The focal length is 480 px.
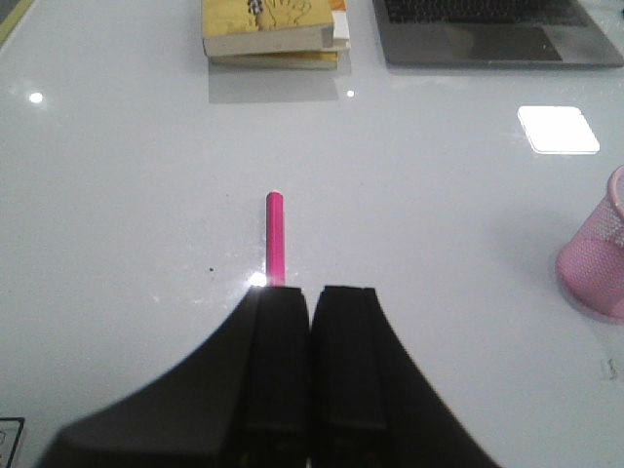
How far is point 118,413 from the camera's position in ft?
0.223

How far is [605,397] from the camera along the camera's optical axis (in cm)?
34.2

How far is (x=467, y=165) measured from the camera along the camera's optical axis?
48.7 cm

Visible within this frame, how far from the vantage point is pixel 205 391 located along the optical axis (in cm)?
7.4

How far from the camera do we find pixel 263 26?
0.525 m

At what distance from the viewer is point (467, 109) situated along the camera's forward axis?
1.787 feet

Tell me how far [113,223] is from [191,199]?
0.070 metres

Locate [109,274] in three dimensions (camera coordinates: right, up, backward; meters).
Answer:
(-0.166, -0.051, -0.392)

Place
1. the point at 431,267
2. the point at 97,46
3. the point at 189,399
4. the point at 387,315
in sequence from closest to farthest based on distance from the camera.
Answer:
the point at 189,399
the point at 387,315
the point at 431,267
the point at 97,46

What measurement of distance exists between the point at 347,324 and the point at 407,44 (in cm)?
58.1

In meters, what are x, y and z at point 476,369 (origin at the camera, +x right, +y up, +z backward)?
(0.120, -0.115, -0.352)

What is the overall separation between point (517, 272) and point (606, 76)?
1.125 ft

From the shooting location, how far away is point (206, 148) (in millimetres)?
491

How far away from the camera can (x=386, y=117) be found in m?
0.532

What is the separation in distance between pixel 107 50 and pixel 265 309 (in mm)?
594

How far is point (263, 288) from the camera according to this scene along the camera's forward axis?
11.4cm

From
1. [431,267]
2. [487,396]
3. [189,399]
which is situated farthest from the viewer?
[431,267]

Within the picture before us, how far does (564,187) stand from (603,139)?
0.316 ft

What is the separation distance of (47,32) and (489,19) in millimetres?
587

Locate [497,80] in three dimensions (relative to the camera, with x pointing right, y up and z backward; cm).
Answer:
(22.3, 15.9, -58.1)

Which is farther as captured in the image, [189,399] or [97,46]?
[97,46]

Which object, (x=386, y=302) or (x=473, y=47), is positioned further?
(x=473, y=47)

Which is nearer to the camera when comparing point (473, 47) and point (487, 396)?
point (487, 396)
